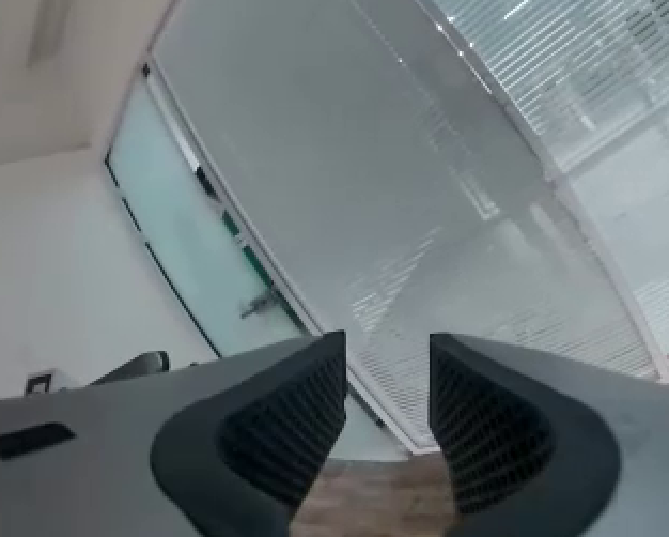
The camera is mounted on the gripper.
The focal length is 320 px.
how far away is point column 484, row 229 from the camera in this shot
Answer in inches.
33.2 inches
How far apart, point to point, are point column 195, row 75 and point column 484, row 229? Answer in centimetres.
124.2 centimetres
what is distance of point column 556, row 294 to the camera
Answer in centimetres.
82.0 centimetres
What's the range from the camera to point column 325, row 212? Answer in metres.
1.093 metres
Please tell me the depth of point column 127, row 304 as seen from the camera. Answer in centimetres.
174.4 centimetres
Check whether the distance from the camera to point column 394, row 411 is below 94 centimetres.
no
